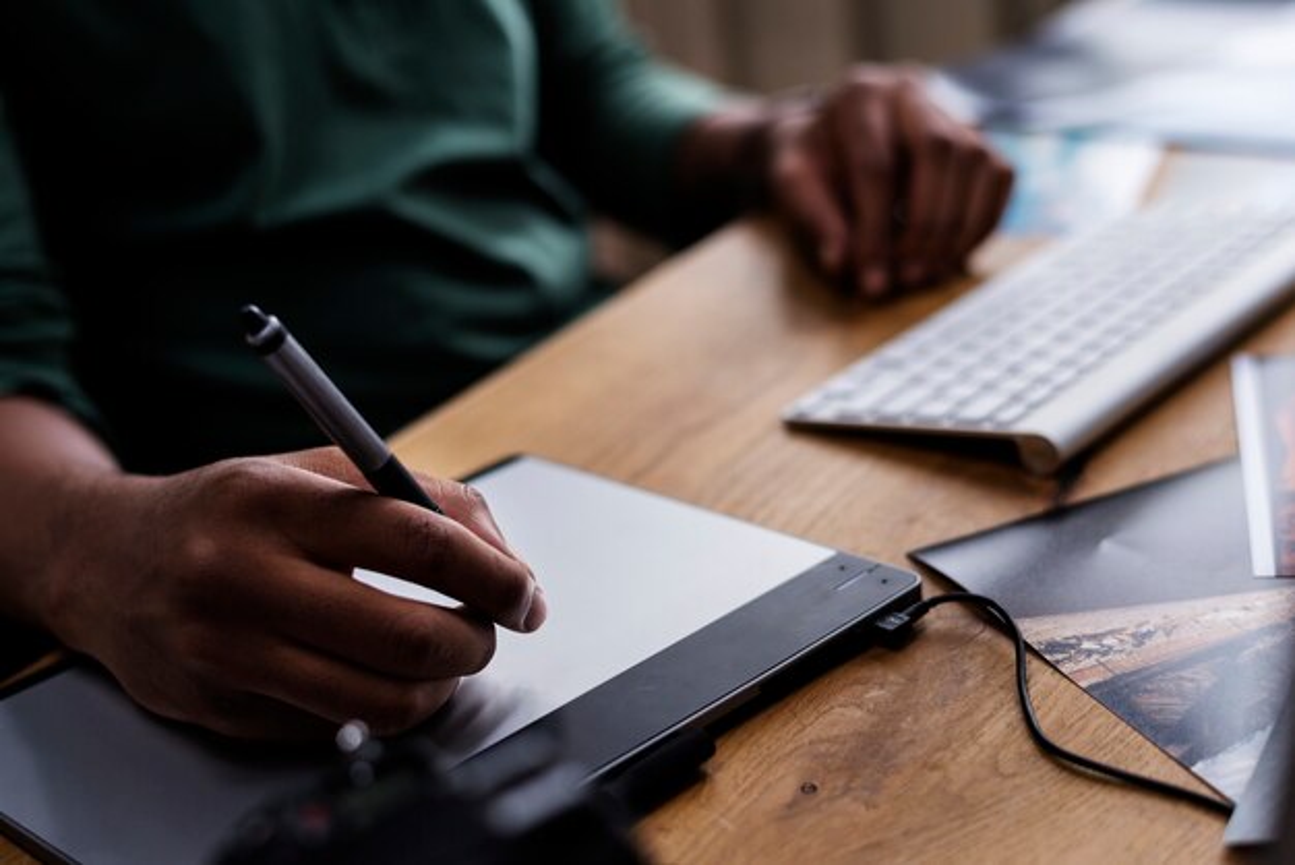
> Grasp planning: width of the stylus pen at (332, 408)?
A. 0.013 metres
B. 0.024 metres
A.
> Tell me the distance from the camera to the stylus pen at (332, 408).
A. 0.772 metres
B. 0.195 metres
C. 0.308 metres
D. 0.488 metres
A.
